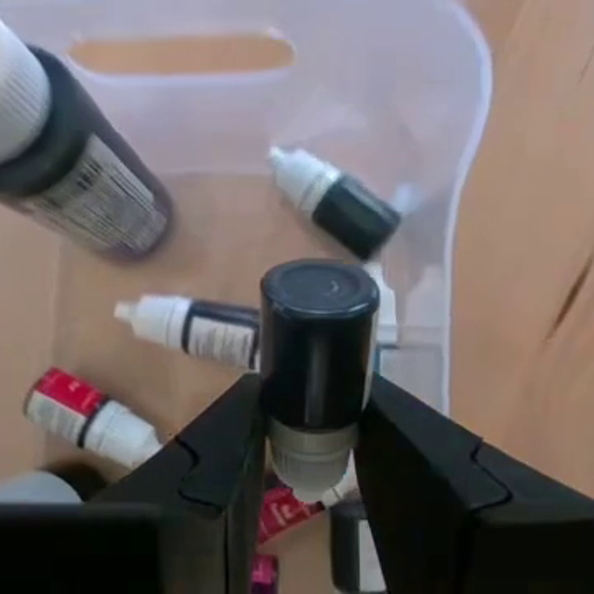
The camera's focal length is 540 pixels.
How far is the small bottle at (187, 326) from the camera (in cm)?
16.6
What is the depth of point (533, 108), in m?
0.18
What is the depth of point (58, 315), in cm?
19.6
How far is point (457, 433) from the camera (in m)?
0.08
